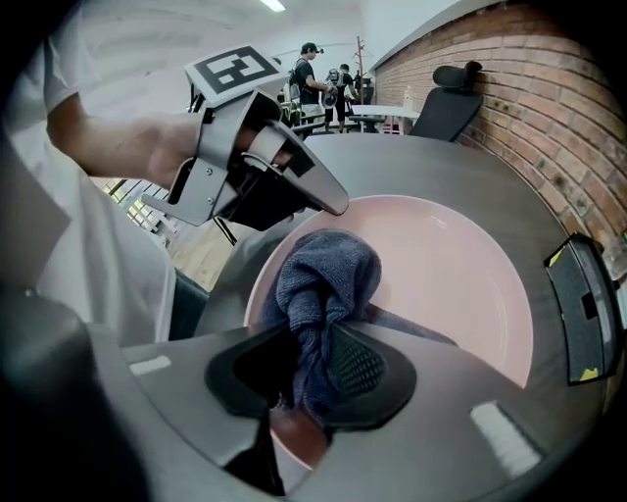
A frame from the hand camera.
### is pixel (341, 276) closer than 7 centimeters to the camera
(Y/N)
N

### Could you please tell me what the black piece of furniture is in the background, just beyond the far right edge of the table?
A chair with a headrest

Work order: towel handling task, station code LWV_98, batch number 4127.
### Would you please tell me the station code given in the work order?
The station code is LWV_98.

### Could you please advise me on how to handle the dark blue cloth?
Pinch a gathered fold of it firmly between the gripper's fingers and lift it slowly.

### Next, the distance between the bunched blue-grey cloth seen at (328, 270) and pixel (421, 231).
About 12.6 centimeters, straight-line.

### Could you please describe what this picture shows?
A gripper holds a bunched dark blue cloth over a round pink plate on a grey table, with a person wearing a second gripper device on the left and other people in the background.

